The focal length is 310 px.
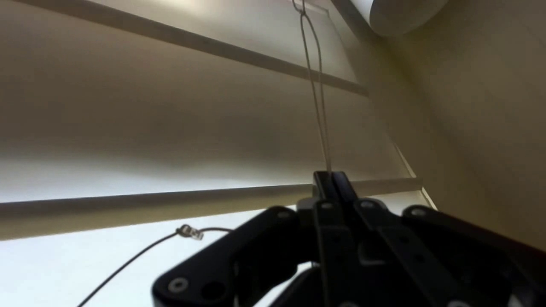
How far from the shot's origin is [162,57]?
1.225 feet

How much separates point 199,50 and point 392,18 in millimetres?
705

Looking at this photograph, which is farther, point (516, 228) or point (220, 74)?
point (516, 228)

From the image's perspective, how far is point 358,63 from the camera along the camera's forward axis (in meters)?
0.778

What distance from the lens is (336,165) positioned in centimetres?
47.3

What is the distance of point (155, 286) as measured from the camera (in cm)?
8.5

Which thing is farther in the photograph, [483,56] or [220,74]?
[483,56]

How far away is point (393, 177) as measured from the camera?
1.854ft

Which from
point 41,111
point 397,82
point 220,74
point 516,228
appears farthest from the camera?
point 397,82

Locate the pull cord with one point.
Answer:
(327, 159)

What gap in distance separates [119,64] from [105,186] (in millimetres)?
144

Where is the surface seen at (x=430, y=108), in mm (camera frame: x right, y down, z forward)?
(455, -137, 916)

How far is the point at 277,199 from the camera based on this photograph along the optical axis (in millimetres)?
334

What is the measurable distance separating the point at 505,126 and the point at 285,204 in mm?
743

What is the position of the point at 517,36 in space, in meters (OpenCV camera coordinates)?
(0.624, -0.306, 0.808)

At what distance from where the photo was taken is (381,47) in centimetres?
98.7

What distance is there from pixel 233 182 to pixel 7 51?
0.228 meters

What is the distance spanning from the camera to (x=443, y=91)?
2.950ft
